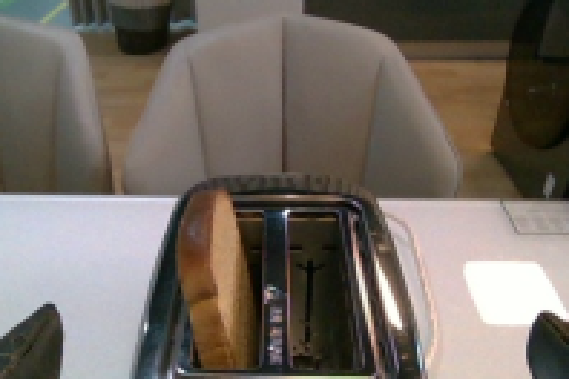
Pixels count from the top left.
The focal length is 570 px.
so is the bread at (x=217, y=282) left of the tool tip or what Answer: Yes.
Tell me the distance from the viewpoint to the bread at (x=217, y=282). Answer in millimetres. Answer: 295 millimetres.
